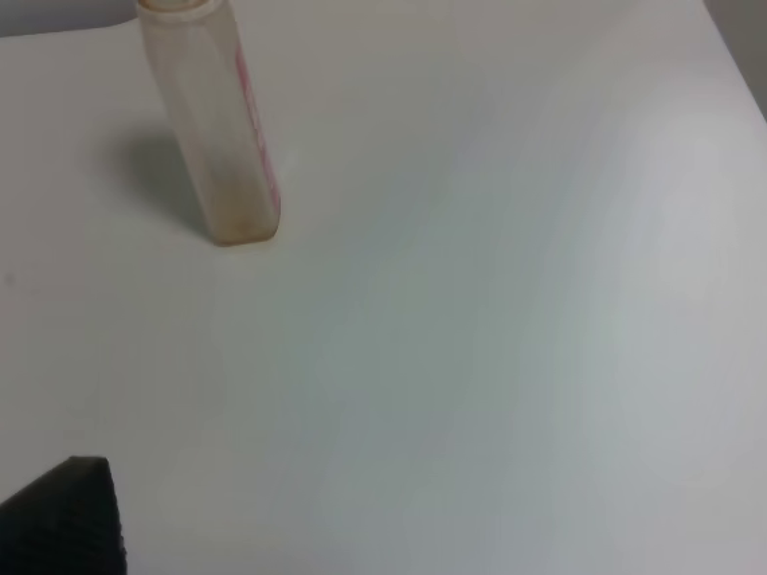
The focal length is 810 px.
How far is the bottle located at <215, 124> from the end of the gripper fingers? approximately 32.1 centimetres
